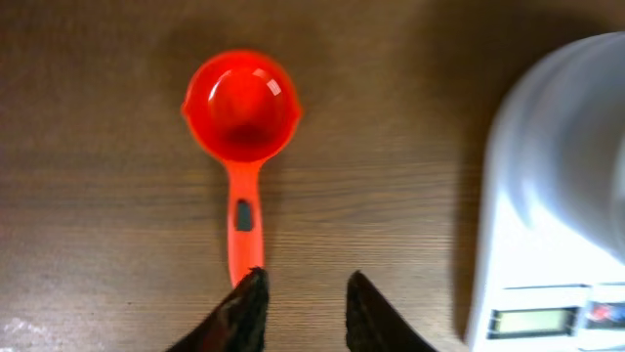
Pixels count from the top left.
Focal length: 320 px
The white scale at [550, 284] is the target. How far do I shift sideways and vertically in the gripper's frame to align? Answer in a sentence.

Shift 160 mm right and 85 mm down.

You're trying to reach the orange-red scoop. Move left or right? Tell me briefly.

Going by the photo, left.

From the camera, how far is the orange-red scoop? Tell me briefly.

Maybe 191 mm.

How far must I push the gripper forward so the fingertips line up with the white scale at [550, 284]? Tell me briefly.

87 mm from the fingertips.

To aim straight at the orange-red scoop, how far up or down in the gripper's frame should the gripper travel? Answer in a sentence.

Offset is 24 mm up.

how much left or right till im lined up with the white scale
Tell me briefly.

160 mm right, more or less.

